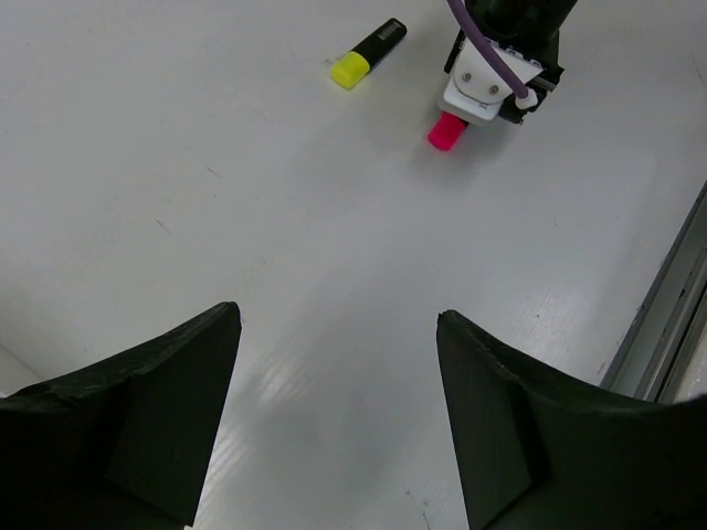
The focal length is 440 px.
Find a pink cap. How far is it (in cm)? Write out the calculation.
Pixel: (450, 127)
Edge pixels: (435, 125), (457, 139)
Apparent size = √((457 - 435)² + (139 - 125)²) = 26 px
True size ≈ 2.6 cm
Depth = focal length × true size / apparent size = 440 × 2.6 / 26 = 44.0 cm
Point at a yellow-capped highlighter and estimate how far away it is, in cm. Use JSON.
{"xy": [361, 60], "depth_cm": 42.5}
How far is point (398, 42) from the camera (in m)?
0.457
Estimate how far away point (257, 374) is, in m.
0.332
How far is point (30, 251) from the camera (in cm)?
33.2
